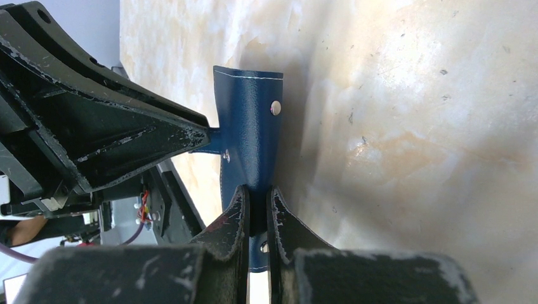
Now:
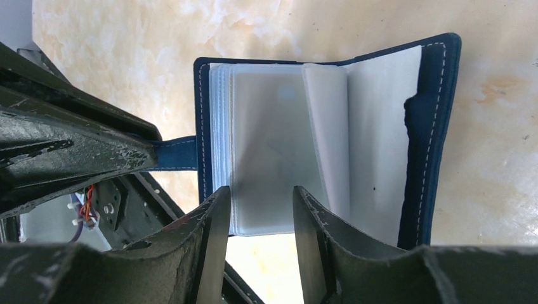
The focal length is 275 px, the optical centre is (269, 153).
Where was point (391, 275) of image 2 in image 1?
on the gripper
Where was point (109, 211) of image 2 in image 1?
[156, 219]
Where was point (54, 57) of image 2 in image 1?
[130, 74]
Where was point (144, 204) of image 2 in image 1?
[182, 217]
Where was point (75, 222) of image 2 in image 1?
[137, 221]
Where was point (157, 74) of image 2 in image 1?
[191, 93]
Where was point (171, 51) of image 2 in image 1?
[201, 71]
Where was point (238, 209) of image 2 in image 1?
hidden
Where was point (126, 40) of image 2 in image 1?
[171, 59]
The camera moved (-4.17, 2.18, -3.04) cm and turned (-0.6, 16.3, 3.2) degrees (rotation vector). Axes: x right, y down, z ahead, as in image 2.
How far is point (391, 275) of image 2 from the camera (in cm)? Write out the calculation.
Match in image 1: it moves with the camera, so can't triangulate
Depth ≈ 4.1 cm
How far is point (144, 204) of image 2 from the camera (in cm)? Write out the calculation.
Match in image 1: (182, 217)
Lens distortion: small
Without the rotation = (182, 217) rotated by (0.6, -16.3, -3.2) degrees = (89, 231)
Disparity in x = 89 - 144 = -55 px
Pixels from centre = 89 - 269 = -180 px
Depth = (focal length * move right - pixels from centre * move ahead) / disparity = (275 * (-4.17) - (-180) * (-3.04)) / (-55) = (-1146.75 - 547.2) / (-55) = -1693.95 / (-55) = 30.8 cm
